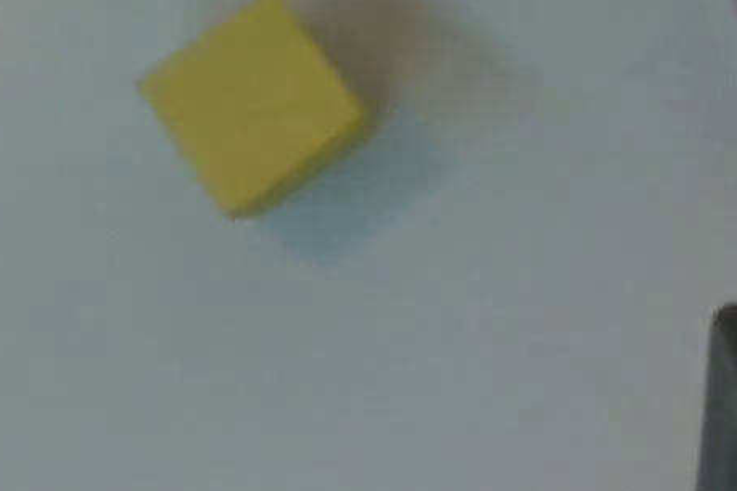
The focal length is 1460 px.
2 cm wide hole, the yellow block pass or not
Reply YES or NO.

NO

